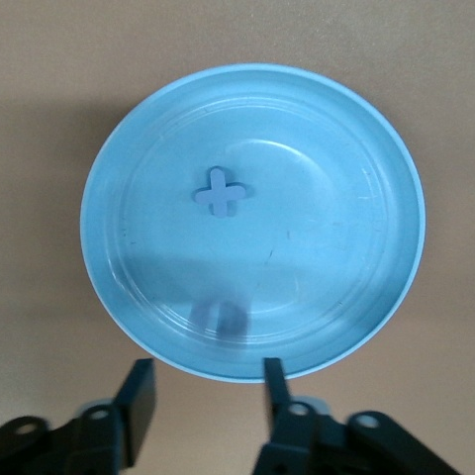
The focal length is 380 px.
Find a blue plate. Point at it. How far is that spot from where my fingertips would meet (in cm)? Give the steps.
Where the fingertips would meet: at (207, 378), depth ≈ 16.4 cm
Blue plate: at (253, 205), depth ≈ 23.2 cm
Ahead = object depth - fingertip depth = 23.2 - 16.4 = 6.8 cm
Right of the fingertips ≈ 2.4 cm
Down from the fingertips ≈ -8.0 cm
Distance = √(ahead² + right² + down²) = √(6.8² + 2.4² + (-8.0)²) = 10.8 cm
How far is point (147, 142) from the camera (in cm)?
21.1
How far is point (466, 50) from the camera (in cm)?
20.4
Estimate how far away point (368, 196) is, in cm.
22.7
